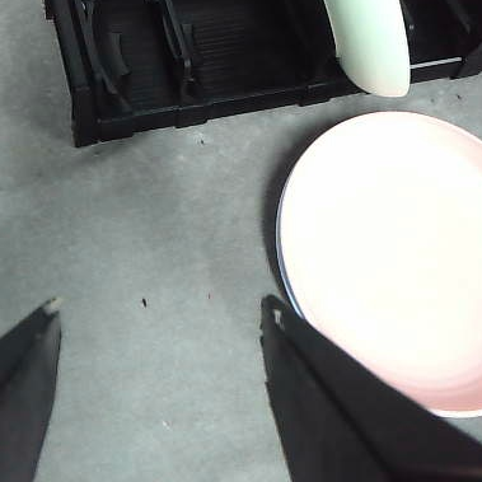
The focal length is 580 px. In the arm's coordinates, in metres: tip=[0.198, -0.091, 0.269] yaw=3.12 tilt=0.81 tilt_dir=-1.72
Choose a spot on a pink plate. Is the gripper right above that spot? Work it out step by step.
Pink plate: pixel (420, 254)
Where the gripper would land: (111, 403)
Error right in the picture ≈ 0.211 m
Error up in the picture ≈ 0.098 m
Picture right, in the arm's axes = (cos(yaw), sin(yaw)) = (cos(3.12), sin(3.12)) = (-1.000, 0.022)
Picture up, in the arm's axes = (-sin(yaw), cos(yaw)) = (-0.022, -1.000)
Move = error right · picture right + error up · picture up = 0.211 · (-1.000, 0.022) + 0.098 · (-0.022, -1.000) = (-0.213, -0.093) m
New position = tip + move = (0.198, -0.091) + (-0.213, -0.093) = (-0.015, -0.184) m
Distance to move = √((-0.213)² + (-0.093)²) = 0.232 m
Lined up (within 0.02 m)? 0.232 ≥ 0.02, so no
